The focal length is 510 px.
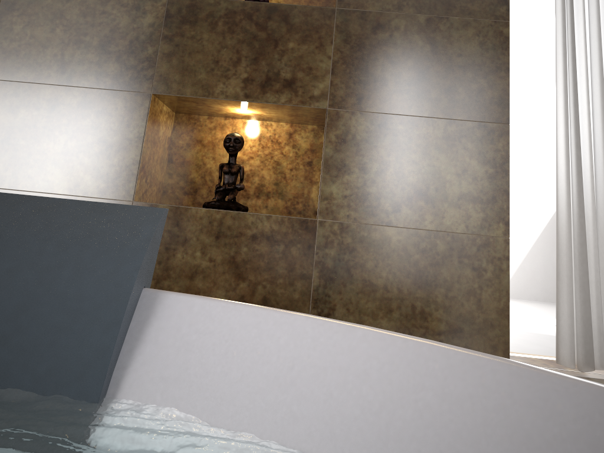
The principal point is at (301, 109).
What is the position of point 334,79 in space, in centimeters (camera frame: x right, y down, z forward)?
(11, -10, 169)

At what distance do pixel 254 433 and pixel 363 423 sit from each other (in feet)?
0.43

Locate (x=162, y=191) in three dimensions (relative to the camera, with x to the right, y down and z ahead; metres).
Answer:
(-0.52, 0.31, 1.90)

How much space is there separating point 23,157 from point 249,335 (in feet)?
4.27

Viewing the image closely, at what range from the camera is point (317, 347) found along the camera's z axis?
0.63 metres

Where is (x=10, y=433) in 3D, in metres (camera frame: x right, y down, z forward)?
(-0.29, 0.33, 0.52)

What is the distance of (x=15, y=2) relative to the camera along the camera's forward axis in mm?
1789

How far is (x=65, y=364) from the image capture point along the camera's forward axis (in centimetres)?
66

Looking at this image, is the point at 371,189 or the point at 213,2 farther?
the point at 213,2

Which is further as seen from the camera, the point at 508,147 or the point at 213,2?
the point at 213,2

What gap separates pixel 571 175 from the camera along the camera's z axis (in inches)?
62.0

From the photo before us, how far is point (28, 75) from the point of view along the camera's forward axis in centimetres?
172

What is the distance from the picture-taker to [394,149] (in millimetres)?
1631

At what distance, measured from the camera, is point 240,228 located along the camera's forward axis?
62.4 inches

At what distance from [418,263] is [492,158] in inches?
16.0

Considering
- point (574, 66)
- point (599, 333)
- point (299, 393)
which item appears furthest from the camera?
point (574, 66)

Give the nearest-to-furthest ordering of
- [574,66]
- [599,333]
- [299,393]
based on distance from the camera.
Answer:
1. [299,393]
2. [599,333]
3. [574,66]

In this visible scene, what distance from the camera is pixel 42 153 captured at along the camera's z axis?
1657mm

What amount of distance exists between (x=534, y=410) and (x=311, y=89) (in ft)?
4.22

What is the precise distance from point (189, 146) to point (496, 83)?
1.12m

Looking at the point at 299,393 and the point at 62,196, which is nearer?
the point at 299,393

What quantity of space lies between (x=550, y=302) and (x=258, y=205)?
300 cm

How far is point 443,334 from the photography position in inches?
59.0
